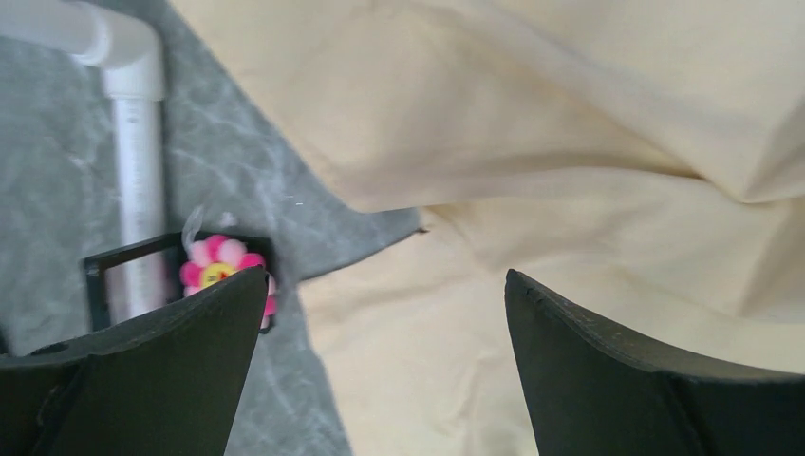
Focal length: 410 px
Query: How should the gripper move laterally to back off from the cloth @ (582, 128): to the right or to the left?
Result: Left.
Query: For the pink-petalled brooch @ (219, 256), the stationary target, which direction must the cloth @ (582, 128) be moved horizontally in the image?
Result: Left.
